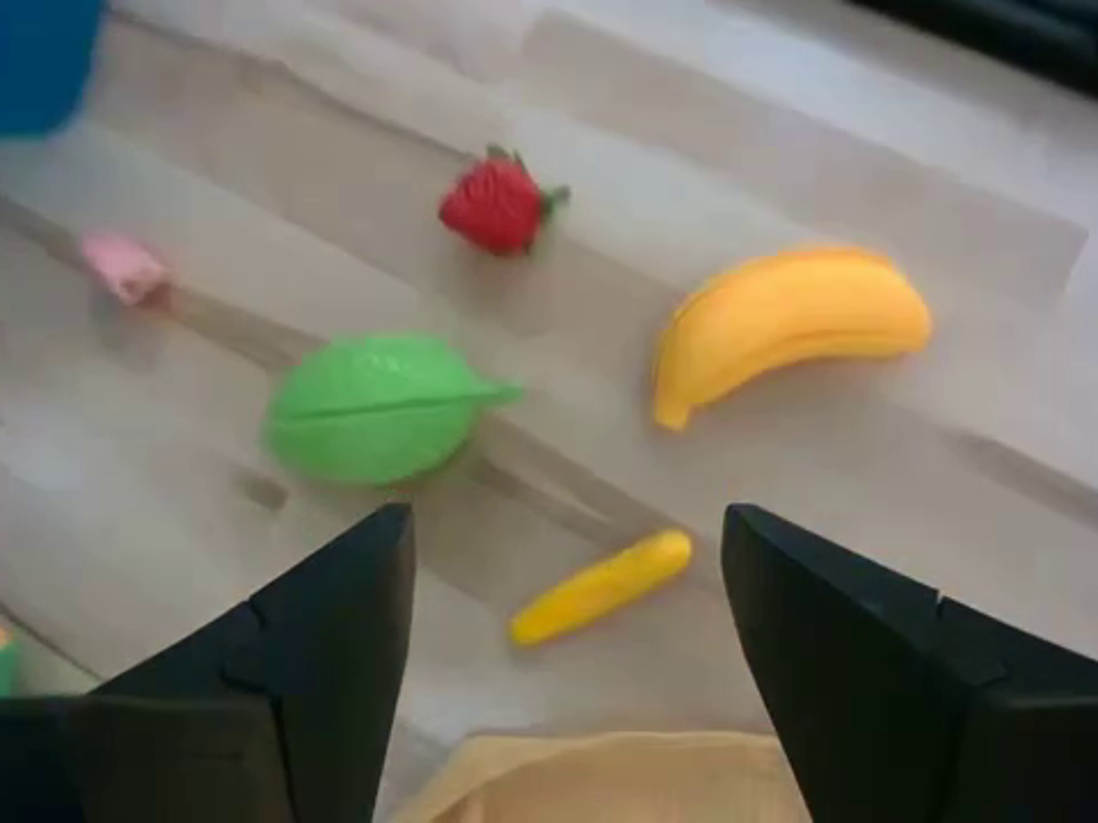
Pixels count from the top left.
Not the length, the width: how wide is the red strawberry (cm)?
3.3cm
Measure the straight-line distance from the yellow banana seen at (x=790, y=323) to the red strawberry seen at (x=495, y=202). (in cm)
~10.6cm
